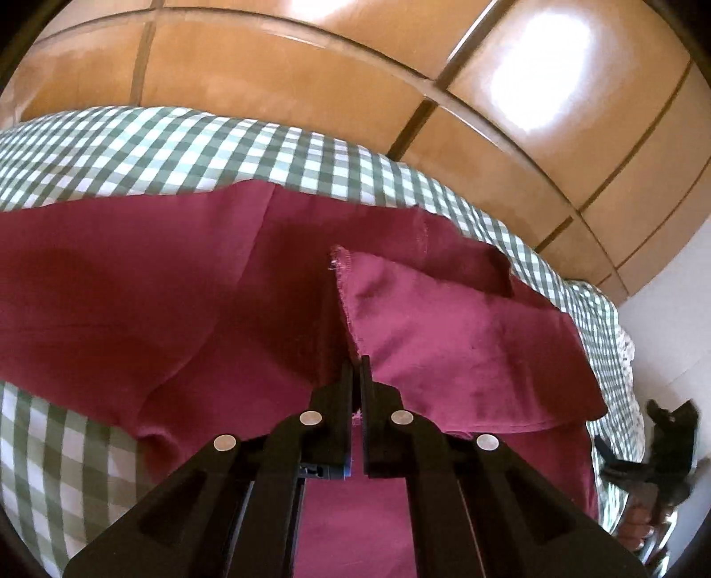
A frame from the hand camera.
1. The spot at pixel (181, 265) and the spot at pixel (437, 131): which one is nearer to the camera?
spot at pixel (181, 265)
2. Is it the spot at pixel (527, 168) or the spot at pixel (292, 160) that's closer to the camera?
spot at pixel (292, 160)
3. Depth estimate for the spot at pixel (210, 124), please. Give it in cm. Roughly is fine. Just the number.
22
